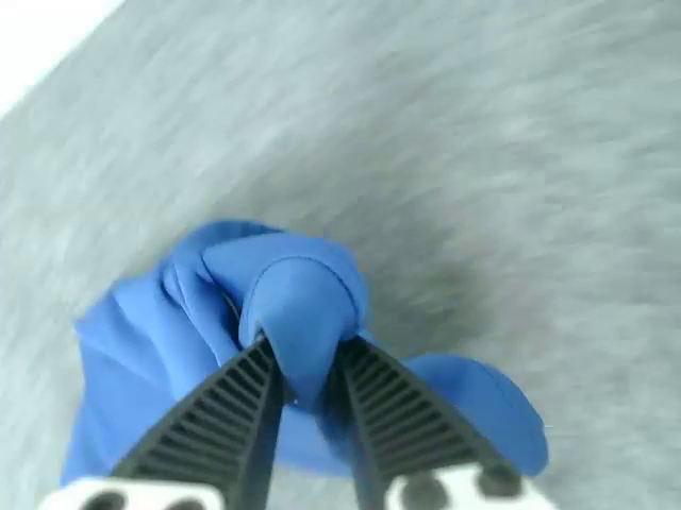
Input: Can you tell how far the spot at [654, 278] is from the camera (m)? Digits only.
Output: 0.264
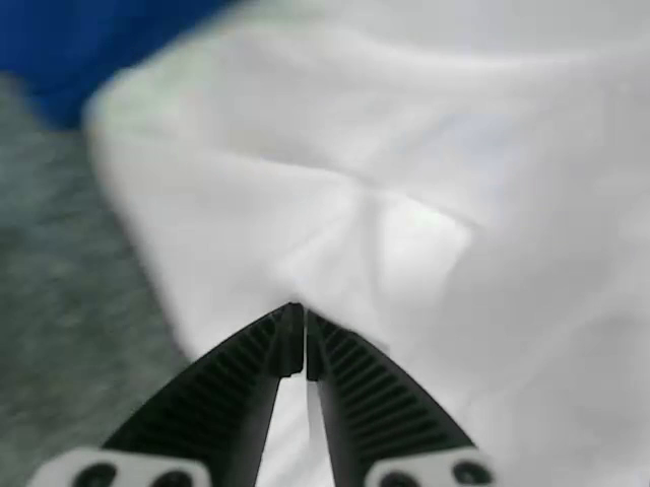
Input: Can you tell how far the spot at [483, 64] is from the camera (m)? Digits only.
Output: 0.116
